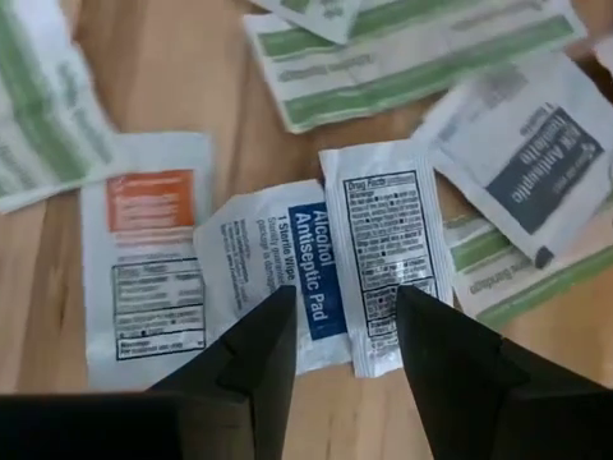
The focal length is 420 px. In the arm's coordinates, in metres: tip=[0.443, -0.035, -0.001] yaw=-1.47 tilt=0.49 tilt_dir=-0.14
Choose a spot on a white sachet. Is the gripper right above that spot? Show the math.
White sachet: pixel (528, 133)
Spot straight below the gripper: (352, 299)
Error right in the picture ≈ 0.054 m
Error up in the picture ≈ 0.049 m
Picture right, in the arm's axes = (cos(yaw), sin(yaw)) = (cos(-1.47), sin(-1.47)) = (0.101, -0.995)
Picture up, in the arm's axes = (-sin(yaw), cos(yaw)) = (0.995, 0.101)
Move = error right × picture right + error up × picture up = 0.054 × (0.101, -0.995) + 0.049 × (0.995, 0.101) = (0.054, -0.049) m
New position = tip + move = (0.443, -0.035) + (0.054, -0.049) = (0.497, -0.084) m
Length of the move = √(0.054² + (-0.049)²) = 0.073 m
Lined up (within 0.02 m)? 0.073 ≥ 0.02, so no
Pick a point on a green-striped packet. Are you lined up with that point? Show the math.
Green-striped packet: pixel (31, 132)
Spot straight below the gripper: (352, 299)
Error right in the picture ≈ -0.080 m
Error up in the picture ≈ 0.040 m
Picture right, in the arm's axes = (cos(yaw), sin(yaw)) = (cos(-1.47), sin(-1.47)) = (0.101, -0.995)
Picture up, in the arm's axes = (-sin(yaw), cos(yaw)) = (0.995, 0.101)
Move = error right × picture right + error up × picture up = -0.080 × (0.101, -0.995) + 0.040 × (0.995, 0.101) = (0.032, 0.084) m
New position = tip + move = (0.443, -0.035) + (0.032, 0.084) = (0.475, 0.049) m
Length of the move = √(0.032² + 0.084²) = 0.090 m
Lined up (within 0.02 m)? 0.090 ≥ 0.02, so no
